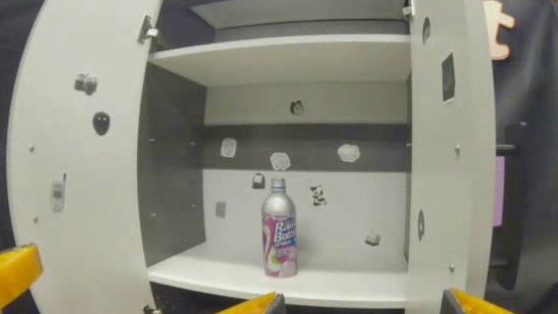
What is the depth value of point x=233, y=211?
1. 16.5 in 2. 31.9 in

2

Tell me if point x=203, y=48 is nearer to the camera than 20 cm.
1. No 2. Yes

1

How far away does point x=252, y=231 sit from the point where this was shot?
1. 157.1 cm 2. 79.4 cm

2

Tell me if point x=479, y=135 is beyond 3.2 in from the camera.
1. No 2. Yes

2

